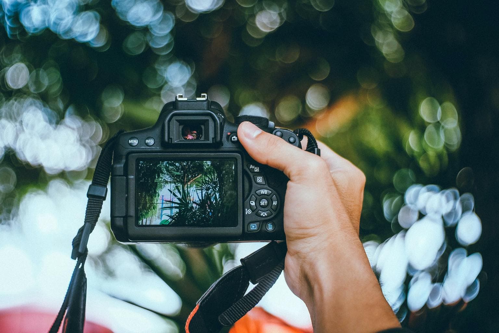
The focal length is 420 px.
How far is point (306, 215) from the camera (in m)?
0.275
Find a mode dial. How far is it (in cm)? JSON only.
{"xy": [252, 120], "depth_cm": 28.7}
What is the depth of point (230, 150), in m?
0.284
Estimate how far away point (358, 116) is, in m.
0.404
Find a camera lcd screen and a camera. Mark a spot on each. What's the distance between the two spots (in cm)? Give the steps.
Camera lcd screen: pixel (186, 192), depth: about 27.9 cm
Camera: pixel (194, 179), depth: about 28.0 cm
Offset in the image plane: about 1.0 cm
Depth offset = 28.0 - 27.9 = 0.1 cm
Total distance = sqrt(offset in the image plane^2 + depth offset^2) = sqrt(1.0^2 + 0.1^2) = 1.0 cm
